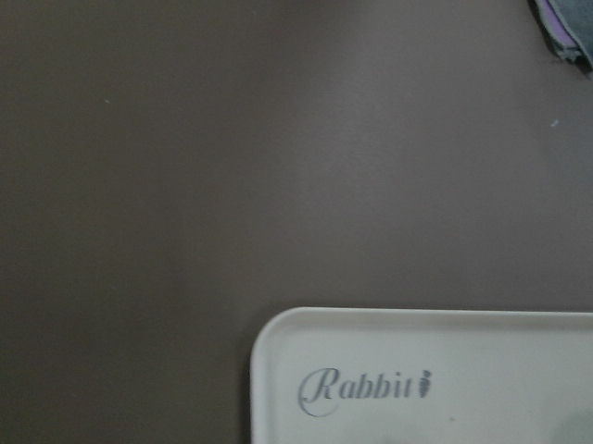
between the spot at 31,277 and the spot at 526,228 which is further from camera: The spot at 526,228
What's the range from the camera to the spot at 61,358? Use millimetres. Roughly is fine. 245 mm
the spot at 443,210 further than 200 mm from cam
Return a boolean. True
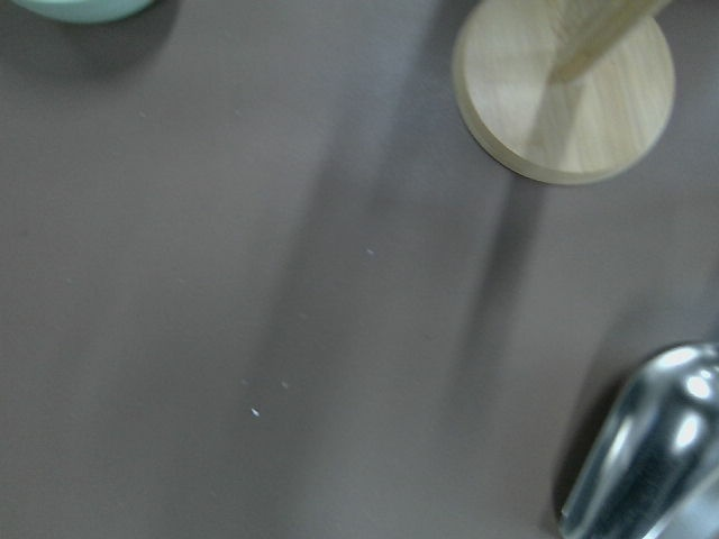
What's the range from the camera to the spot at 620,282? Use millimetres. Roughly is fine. 335 mm
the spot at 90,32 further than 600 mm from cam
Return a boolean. False
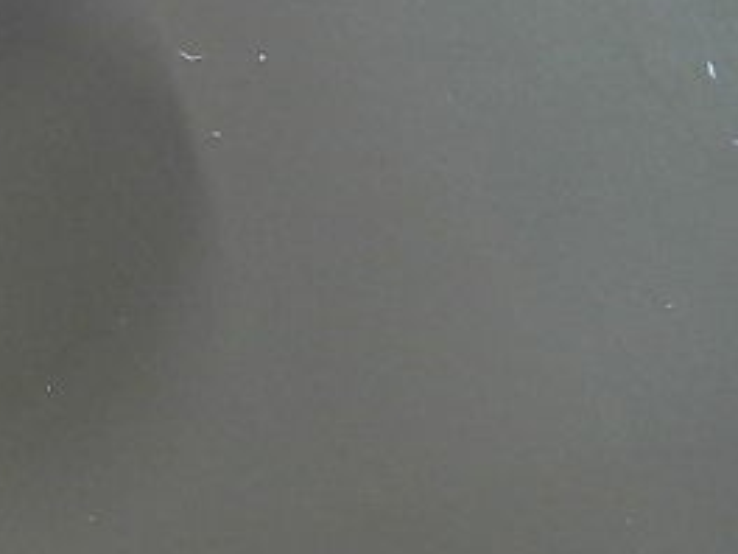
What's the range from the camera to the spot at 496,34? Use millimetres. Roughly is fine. 464 mm
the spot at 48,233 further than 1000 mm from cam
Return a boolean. False
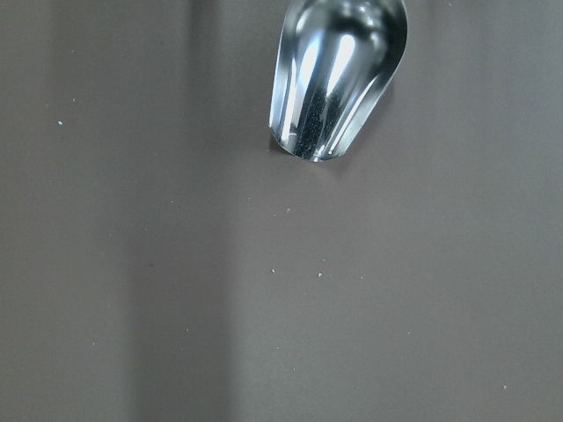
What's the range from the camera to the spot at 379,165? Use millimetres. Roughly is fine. 352 mm
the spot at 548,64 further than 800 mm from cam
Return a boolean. False
